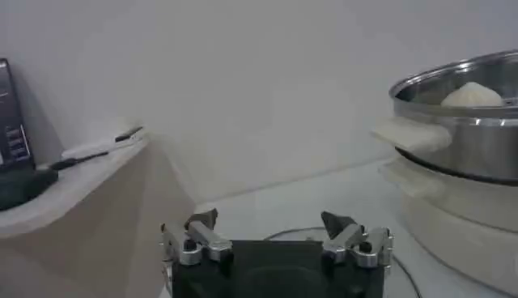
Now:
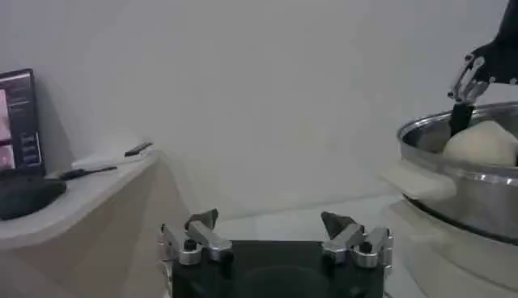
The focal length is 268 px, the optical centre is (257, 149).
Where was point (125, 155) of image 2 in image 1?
[116, 140]
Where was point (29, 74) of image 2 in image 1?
[5, 65]
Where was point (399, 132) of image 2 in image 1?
[392, 90]
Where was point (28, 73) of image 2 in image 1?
[4, 63]
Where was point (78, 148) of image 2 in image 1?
[66, 137]
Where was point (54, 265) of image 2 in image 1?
[58, 257]
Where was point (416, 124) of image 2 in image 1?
[408, 82]
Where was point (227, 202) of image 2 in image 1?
[224, 180]
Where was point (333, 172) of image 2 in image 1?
[327, 141]
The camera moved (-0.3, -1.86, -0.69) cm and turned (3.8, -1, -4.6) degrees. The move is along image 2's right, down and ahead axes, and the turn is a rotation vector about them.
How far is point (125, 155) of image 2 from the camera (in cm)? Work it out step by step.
Match in image 1: (116, 140)
Lens distortion: small
With the camera's turn undone = (116, 140) rotated by (-3.8, 1, 4.6) degrees = (123, 147)
Disparity in y = 147 − 155 = -8 px, too small to triangulate
Depth by eye ≈ 59.8 cm
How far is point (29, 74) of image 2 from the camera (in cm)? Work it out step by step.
Match in image 1: (5, 65)
Lens distortion: small
With the camera's turn undone = (5, 65) rotated by (-3.8, 1, 4.6) degrees = (25, 66)
Disparity in y = 66 − 74 = -8 px, too small to triangulate
Depth by eye ≈ 62.0 cm
